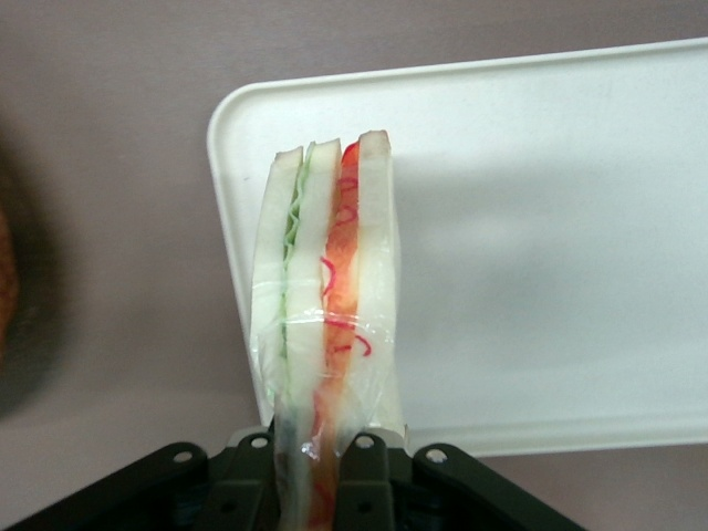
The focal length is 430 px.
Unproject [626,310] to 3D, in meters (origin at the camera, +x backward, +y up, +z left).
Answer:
(-0.285, -0.026, -0.180)

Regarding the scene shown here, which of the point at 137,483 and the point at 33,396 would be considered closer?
the point at 137,483

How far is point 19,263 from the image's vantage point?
0.28 m

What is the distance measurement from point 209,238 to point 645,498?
1.267 ft

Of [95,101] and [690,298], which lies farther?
[690,298]

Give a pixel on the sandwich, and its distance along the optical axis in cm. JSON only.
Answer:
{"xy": [325, 321], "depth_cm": 12.8}

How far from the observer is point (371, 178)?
0.16 m

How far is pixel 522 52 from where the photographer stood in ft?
0.78

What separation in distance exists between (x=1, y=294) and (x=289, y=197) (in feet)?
0.64

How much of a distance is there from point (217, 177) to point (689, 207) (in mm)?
288

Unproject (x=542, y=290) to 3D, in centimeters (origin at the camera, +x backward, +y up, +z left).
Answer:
(-28.2, -1.3, -12.2)

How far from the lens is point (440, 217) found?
267mm

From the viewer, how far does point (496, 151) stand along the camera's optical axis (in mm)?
254

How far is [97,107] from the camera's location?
25.2cm

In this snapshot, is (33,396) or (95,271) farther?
(33,396)

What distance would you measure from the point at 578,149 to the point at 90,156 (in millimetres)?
294

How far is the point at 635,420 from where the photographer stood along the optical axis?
12.36 inches

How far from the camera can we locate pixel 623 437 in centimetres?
31.8
